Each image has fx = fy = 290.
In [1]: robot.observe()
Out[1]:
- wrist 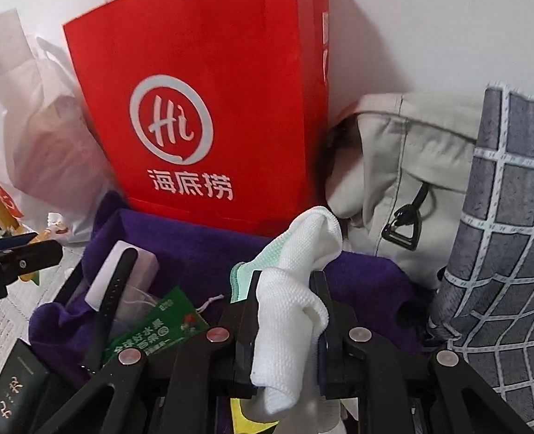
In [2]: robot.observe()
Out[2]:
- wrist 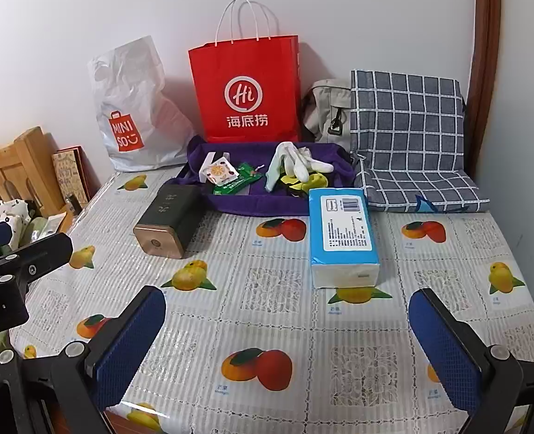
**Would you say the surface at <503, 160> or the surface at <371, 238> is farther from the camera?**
The surface at <503, 160>.

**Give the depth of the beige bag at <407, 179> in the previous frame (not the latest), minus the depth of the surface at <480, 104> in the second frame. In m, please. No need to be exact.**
-0.35 meters.

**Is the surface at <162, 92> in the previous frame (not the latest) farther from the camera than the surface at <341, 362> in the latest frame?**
No.

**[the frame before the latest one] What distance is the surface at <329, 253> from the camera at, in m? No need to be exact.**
About 0.13 meters.

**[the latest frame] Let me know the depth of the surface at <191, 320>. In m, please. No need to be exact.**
About 0.36 meters.

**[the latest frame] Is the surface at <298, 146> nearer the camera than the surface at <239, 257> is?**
No.

